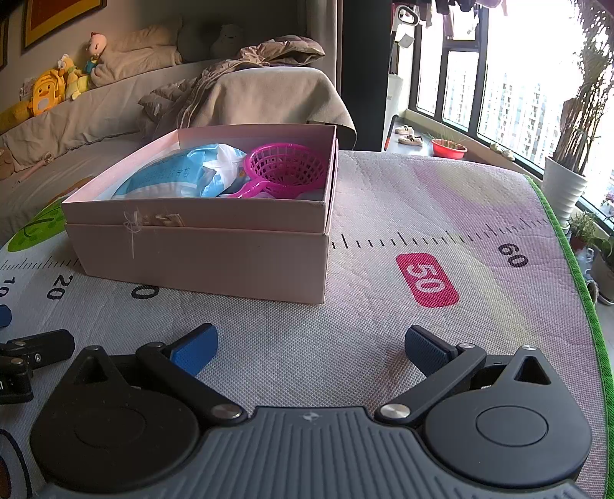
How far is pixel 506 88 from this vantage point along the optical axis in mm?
1754

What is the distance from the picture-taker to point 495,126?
2.046 m

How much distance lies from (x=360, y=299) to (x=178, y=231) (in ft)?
0.378

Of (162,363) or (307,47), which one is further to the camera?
(307,47)

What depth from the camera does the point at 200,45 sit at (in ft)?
3.090

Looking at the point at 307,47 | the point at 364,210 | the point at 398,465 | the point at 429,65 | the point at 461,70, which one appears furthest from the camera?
the point at 429,65

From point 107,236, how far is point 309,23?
96.2 cm

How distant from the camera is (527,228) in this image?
234mm

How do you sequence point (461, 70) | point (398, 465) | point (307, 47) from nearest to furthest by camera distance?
point (398, 465), point (307, 47), point (461, 70)

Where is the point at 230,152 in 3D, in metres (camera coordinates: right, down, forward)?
(-0.062, -0.083, 0.206)

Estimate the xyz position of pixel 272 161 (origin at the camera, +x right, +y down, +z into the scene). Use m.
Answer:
(-0.032, -0.084, 0.236)

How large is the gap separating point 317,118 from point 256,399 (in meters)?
0.586

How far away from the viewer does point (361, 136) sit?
1.145 meters

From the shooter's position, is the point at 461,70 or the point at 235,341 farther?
the point at 461,70

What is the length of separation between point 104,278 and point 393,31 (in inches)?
66.50

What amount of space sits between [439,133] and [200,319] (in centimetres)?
322.0

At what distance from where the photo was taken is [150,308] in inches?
6.56

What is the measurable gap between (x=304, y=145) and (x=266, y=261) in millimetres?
168

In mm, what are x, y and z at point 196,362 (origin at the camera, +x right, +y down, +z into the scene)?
(-47, 43, 106)

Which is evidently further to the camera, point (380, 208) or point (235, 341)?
point (380, 208)

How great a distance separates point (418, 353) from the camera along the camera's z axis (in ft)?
0.378

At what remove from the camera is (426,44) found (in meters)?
2.585

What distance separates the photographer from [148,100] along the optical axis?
0.761 m
